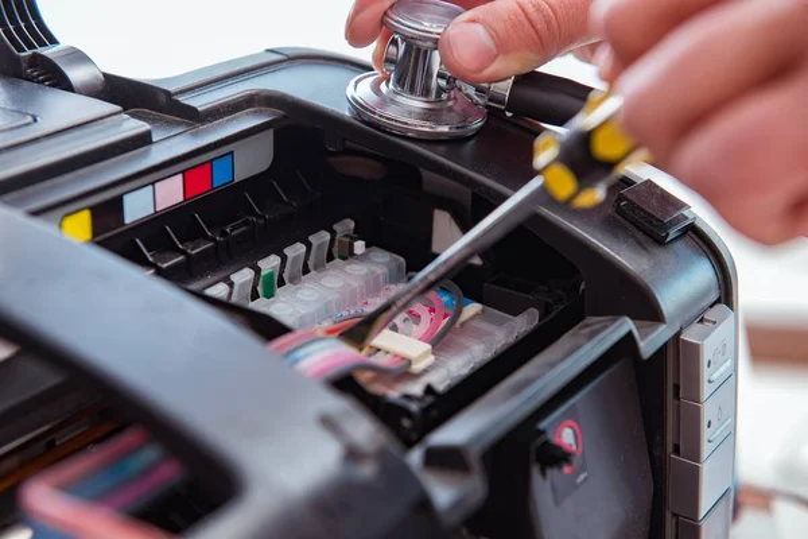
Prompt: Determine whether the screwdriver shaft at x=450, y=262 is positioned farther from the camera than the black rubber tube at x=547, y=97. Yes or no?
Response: no

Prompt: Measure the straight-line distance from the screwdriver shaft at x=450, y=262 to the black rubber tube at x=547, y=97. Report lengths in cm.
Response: 12.6 cm

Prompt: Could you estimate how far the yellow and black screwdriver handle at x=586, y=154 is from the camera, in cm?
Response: 44.2 cm

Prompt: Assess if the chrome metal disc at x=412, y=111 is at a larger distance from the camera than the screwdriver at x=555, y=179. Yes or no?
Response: yes

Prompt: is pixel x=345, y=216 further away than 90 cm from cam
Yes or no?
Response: no

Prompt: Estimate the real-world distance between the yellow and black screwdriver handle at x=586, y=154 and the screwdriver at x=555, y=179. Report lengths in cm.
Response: 1.1 cm

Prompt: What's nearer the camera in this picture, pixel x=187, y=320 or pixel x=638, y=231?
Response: pixel x=187, y=320

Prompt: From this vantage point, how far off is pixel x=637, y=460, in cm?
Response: 53.4 cm

